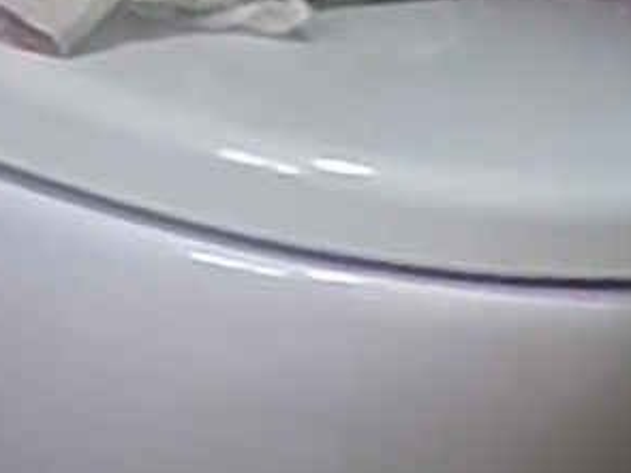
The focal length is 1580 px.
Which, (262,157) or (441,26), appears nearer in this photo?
(262,157)

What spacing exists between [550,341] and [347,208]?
0.254 feet

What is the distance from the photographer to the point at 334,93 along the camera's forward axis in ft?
1.759

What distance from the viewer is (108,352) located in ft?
1.700

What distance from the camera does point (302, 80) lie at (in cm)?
52.0

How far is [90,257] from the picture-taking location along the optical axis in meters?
0.492

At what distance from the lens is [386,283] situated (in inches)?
17.73

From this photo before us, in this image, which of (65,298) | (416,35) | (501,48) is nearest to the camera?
(65,298)

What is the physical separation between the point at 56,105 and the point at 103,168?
0.032 m

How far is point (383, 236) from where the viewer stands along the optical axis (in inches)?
17.17

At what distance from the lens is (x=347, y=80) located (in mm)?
541

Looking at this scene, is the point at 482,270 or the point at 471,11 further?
the point at 471,11

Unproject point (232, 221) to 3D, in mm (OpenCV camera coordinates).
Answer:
(-24, -4, 451)

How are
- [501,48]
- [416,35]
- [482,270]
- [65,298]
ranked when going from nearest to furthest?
[482,270] < [65,298] < [416,35] < [501,48]

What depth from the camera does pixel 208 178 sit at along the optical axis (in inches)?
17.88

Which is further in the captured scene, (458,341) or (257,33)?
(257,33)

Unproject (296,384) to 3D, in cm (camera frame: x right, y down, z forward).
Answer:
(-0.6, 4.7, 50.0)

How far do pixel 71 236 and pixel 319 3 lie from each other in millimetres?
129

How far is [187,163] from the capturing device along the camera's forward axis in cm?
45.3

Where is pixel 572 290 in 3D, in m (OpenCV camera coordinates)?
(0.072, 0.015, 0.449)

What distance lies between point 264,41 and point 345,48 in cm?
4.0

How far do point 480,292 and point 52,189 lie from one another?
0.445ft

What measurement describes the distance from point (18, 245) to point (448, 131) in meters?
0.182
